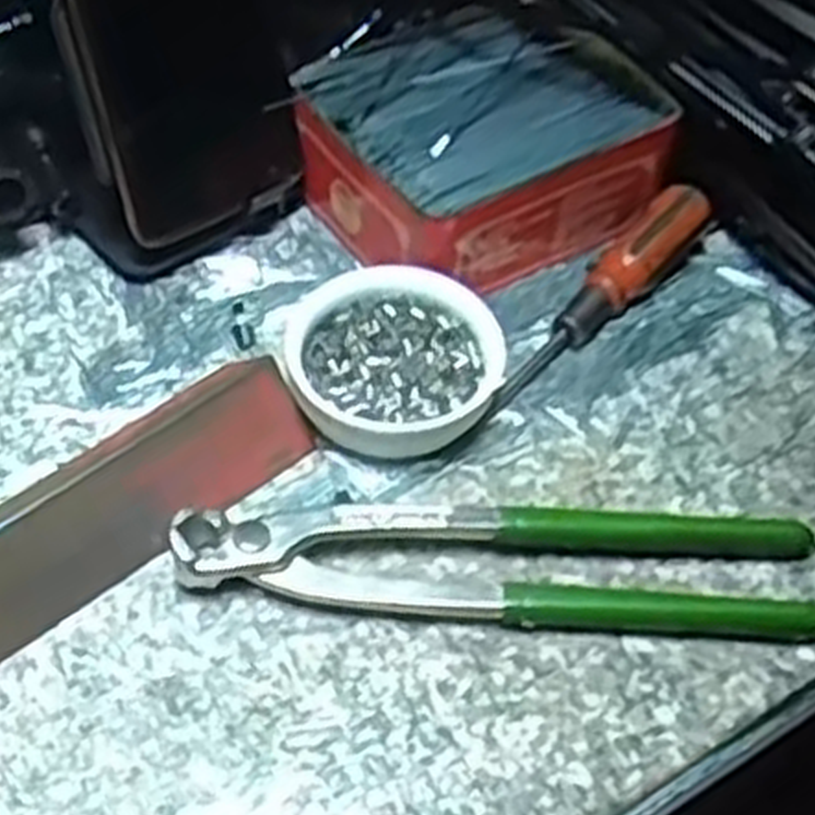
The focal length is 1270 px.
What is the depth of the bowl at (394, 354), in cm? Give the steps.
Edge pixels: (279, 360), (507, 360)
True span ≈ 7.9 cm
Span in the image = 507 - 279 = 228 px
Distance = focal length · true span / span in the image = 1270 · 7.9 / 228 = 44.0 cm
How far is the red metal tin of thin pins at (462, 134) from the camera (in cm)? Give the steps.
Edge pixels: (293, 114), (679, 114)
True span ≈ 14.9 cm
Span in the image = 679 - 293 = 386 px
Distance = focal length · true span / span in the image = 1270 · 14.9 / 386 = 49.0 cm
